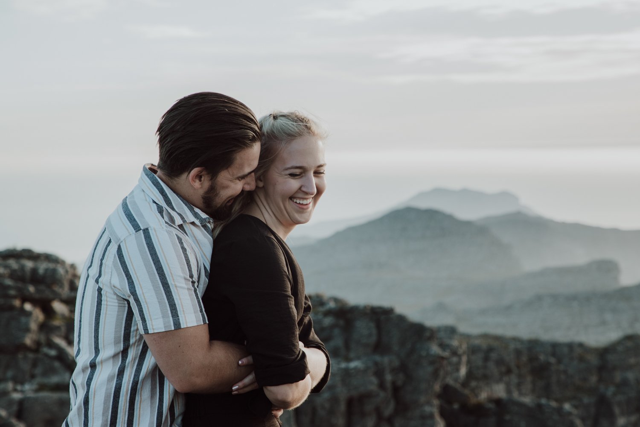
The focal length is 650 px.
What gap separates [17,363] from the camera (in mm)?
15227

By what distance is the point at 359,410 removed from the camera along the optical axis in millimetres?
19641

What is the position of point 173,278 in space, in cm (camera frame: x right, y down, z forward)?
(-73, 32, 322)

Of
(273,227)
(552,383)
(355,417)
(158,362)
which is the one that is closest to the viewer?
(158,362)

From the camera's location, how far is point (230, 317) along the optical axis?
141 inches

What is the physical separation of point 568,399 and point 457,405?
11.7 meters

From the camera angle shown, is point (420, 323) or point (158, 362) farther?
point (420, 323)

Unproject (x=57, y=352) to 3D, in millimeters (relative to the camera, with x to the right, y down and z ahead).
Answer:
(-6288, 3336, 15445)

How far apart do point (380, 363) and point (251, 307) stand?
17362 millimetres

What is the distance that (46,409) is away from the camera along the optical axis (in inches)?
562

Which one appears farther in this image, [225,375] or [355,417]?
[355,417]

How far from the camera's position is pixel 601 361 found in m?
36.7

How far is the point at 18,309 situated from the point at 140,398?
1384 cm

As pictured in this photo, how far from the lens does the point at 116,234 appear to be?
10.9 feet

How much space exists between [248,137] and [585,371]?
122 feet

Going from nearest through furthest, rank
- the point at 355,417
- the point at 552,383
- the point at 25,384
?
the point at 25,384, the point at 355,417, the point at 552,383

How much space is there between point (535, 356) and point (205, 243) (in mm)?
35443

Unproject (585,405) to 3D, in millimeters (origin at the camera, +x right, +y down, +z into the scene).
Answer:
(13189, 9502, 32031)

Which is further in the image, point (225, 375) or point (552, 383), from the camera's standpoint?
point (552, 383)

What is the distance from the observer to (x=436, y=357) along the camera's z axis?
20703 mm

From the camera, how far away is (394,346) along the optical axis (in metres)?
21.0

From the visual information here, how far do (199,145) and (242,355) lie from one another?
116 centimetres

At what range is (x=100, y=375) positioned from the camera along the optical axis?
340cm
